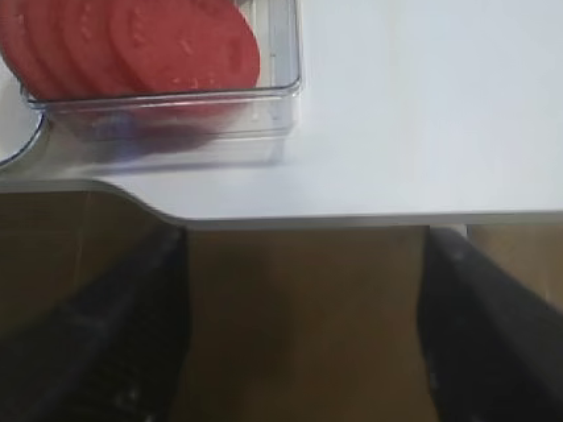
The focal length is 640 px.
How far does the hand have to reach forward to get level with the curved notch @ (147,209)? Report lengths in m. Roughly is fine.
Approximately 0.20 metres.
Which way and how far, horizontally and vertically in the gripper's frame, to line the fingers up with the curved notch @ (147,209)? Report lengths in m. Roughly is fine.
0.08 metres left, 0.09 metres down.
